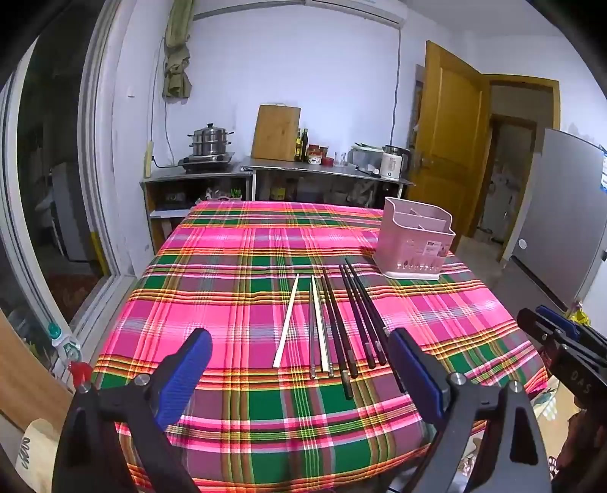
Of the spot at [277, 346] and the spot at [403, 123], nearest the camera position is the spot at [277, 346].
Measured point to point, the spot at [173, 250] and the spot at [417, 430] are 21.0 in apart.
Seen from the camera, the spot at [178, 129] lies at a depth of 56.5 in.
Seen from the camera, the spot at [417, 430] lies at a depth of 7.4 in.
